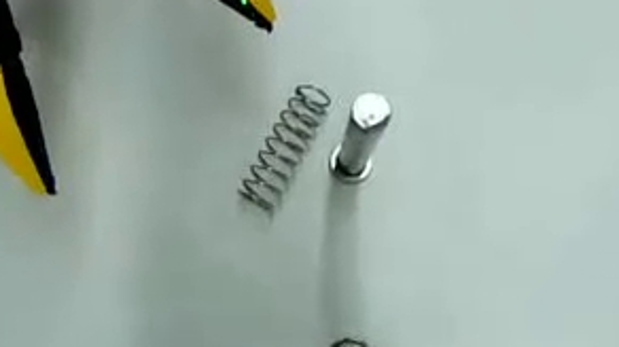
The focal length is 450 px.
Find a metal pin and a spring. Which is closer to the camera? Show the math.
Metal pin: at (369, 117), depth ≈ 12.7 cm
Spring: at (297, 123), depth ≈ 18.5 cm
Comparison: 12.7 < 18.5
Closer: metal pin
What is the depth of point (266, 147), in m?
0.18
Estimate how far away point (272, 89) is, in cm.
18.8
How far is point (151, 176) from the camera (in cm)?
17.2
